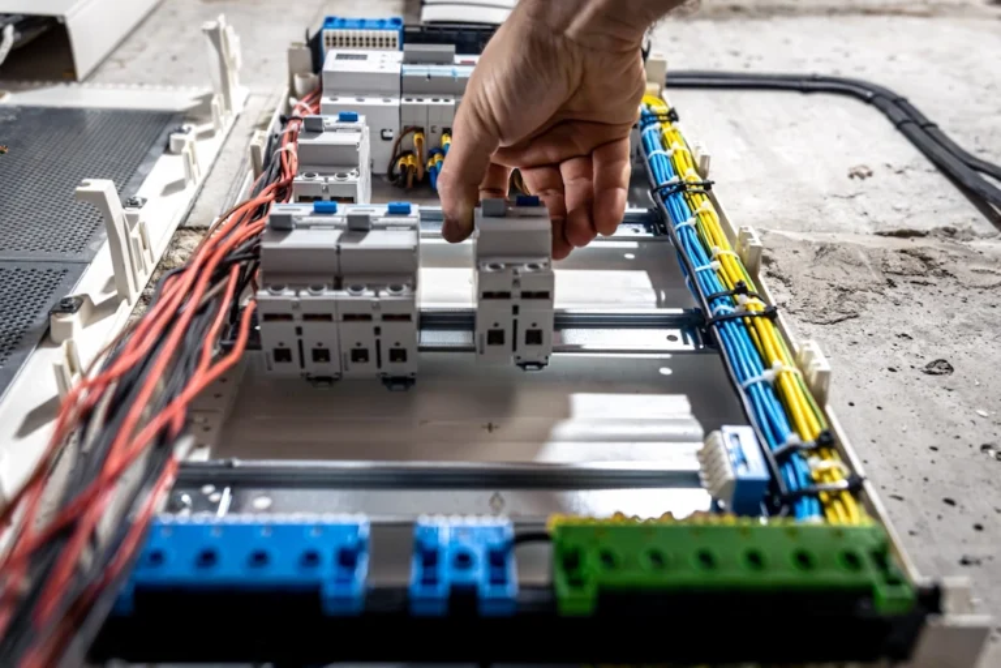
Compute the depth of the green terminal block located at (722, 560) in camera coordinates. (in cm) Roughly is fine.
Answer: 44 centimeters
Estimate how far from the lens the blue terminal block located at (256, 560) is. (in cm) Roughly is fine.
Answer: 44 centimeters
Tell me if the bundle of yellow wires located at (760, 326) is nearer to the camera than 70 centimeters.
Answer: Yep
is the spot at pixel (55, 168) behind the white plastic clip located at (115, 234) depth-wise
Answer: Yep
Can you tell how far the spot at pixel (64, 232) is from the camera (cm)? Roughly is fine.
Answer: 69 centimeters
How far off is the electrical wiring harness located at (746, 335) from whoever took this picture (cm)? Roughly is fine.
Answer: 56 centimeters
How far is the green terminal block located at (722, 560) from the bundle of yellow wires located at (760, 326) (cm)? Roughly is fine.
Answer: 15 centimeters
